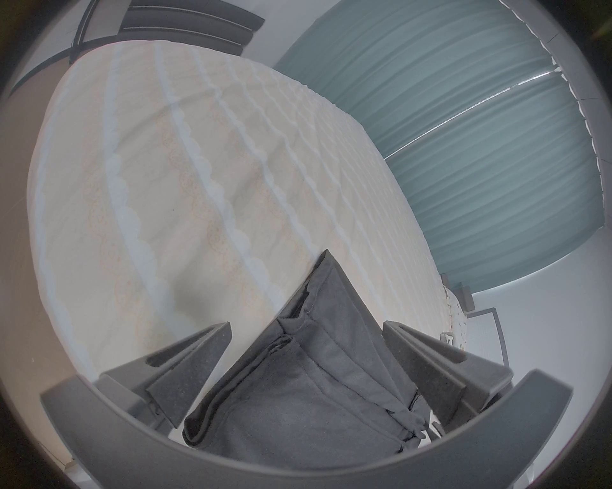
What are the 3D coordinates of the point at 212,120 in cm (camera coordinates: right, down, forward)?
(-11.4, -15.3, 15.7)

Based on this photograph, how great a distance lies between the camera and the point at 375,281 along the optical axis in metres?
0.287

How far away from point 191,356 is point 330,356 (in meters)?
0.140

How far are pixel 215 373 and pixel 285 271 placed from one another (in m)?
0.107

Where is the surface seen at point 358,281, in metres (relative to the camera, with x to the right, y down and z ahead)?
(0.082, 0.057, 0.248)

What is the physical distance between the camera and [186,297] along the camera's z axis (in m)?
0.096

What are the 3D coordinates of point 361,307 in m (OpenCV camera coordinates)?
(0.078, 0.087, 0.215)

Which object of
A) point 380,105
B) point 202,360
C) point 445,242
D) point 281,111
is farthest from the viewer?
point 445,242

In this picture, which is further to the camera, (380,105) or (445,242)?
(445,242)

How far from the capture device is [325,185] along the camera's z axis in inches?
10.92

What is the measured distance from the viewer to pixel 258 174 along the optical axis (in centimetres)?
18.1

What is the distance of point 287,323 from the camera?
0.138 m

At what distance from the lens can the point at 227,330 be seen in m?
0.089

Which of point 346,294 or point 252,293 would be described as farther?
point 346,294

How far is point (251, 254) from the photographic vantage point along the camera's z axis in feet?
0.475

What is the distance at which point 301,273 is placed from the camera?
0.580 feet

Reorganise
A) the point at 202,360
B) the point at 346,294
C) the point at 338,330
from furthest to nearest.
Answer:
the point at 346,294 → the point at 338,330 → the point at 202,360

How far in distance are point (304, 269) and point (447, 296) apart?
1.563 metres

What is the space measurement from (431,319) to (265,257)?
0.738 meters

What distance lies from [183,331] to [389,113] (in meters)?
1.697

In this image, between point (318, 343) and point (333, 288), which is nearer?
point (318, 343)

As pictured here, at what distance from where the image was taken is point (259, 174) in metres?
0.181

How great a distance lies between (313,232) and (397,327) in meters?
0.153
